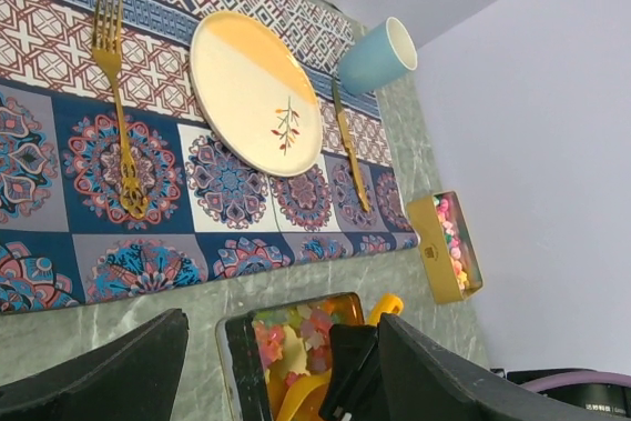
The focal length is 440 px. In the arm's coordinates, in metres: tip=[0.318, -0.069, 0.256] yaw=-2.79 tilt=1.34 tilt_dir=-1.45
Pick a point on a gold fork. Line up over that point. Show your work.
Gold fork: pixel (107, 17)
Where the gripper would land: (57, 377)
Offset right in the image ≈ -0.026 m (measured in the arm's xy plane; from this camera angle, the point appears right of the landing spot)
Offset up in the image ≈ 0.325 m
Image right, in the arm's axes = (cos(yaw), sin(yaw)) = (cos(-2.79), sin(-2.79)) = (-0.939, -0.344)
Image up, in the arm's axes = (-sin(yaw), cos(yaw)) = (0.344, -0.939)
Move = offset right × image right + offset up × image up = -0.026 × (-0.939, -0.344) + 0.325 × (0.344, -0.939) = (0.136, -0.296) m
Goal = tip + move = (0.318, -0.069) + (0.136, -0.296) = (0.454, -0.365) m
Length of the move = √(0.136² + (-0.296)²) = 0.326 m
Already lined up (within 0.02 m)? 0.326 ≥ 0.02, so no
